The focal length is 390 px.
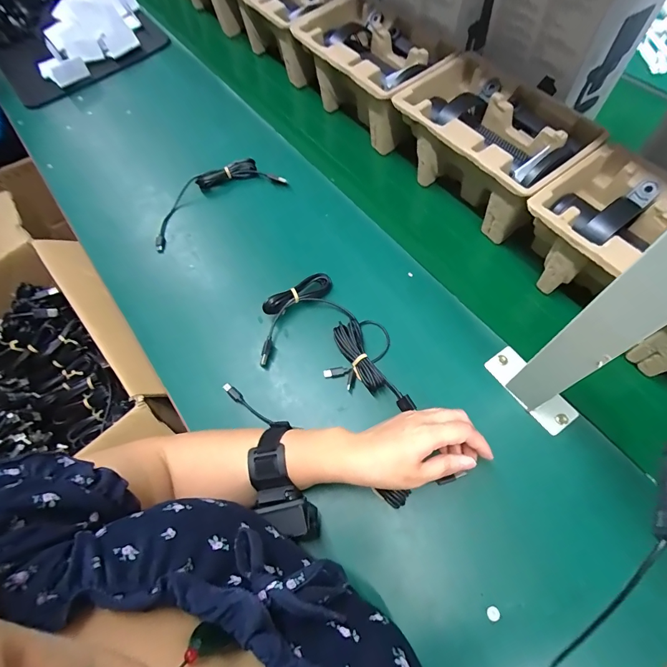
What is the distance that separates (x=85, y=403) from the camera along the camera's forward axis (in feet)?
1.885

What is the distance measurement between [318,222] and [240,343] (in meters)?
0.217

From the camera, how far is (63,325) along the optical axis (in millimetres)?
599

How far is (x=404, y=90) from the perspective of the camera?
1.641 feet

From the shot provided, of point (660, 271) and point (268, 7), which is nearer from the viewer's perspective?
point (660, 271)

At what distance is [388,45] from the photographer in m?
0.563

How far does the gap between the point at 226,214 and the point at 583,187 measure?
47.1 cm

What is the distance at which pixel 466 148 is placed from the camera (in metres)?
0.444

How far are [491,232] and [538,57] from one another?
23.7 centimetres

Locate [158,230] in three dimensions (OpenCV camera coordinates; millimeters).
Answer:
(-249, -147, 553)

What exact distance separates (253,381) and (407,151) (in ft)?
1.319

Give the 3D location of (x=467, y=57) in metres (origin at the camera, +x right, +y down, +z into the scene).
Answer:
(0.178, -0.368, 0.516)

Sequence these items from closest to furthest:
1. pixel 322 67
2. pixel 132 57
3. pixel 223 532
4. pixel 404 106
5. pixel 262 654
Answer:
pixel 262 654, pixel 223 532, pixel 404 106, pixel 322 67, pixel 132 57

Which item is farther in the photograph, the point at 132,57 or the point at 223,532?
the point at 132,57

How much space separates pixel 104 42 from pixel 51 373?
667mm

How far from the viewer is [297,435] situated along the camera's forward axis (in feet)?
1.213

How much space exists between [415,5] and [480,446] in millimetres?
613

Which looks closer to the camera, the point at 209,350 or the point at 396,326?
the point at 396,326

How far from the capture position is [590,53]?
0.468 m

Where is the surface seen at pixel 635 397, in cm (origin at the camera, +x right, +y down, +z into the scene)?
(37.4, 7.9, 48.1)

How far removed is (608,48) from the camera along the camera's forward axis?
0.472 metres

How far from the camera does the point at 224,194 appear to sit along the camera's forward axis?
1.944 ft

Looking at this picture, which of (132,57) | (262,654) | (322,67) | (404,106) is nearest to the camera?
(262,654)
